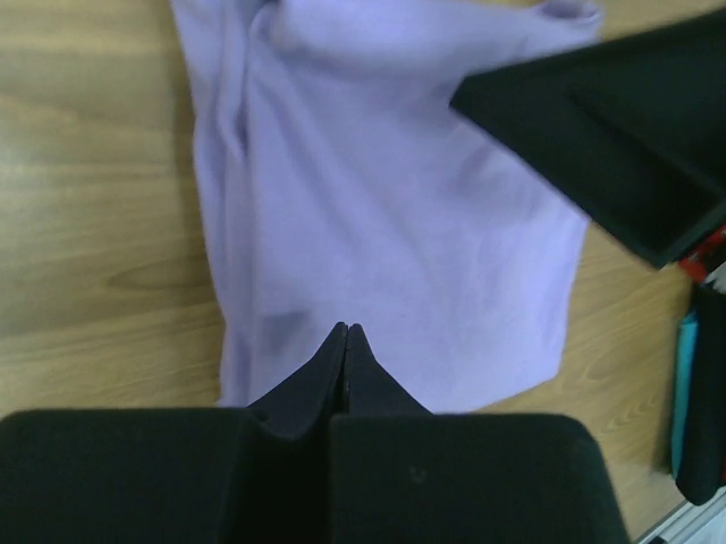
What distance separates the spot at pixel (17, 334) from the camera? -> approximately 16 centimetres
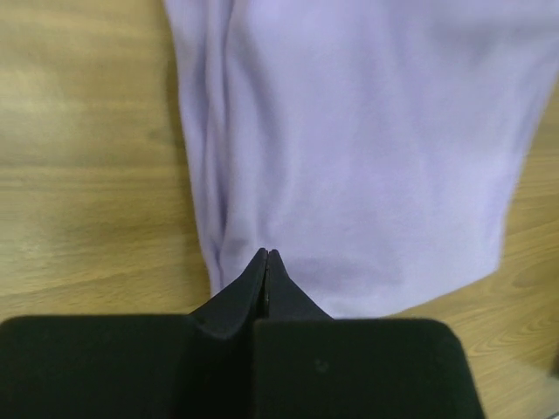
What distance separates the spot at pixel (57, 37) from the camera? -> approximately 13 centimetres
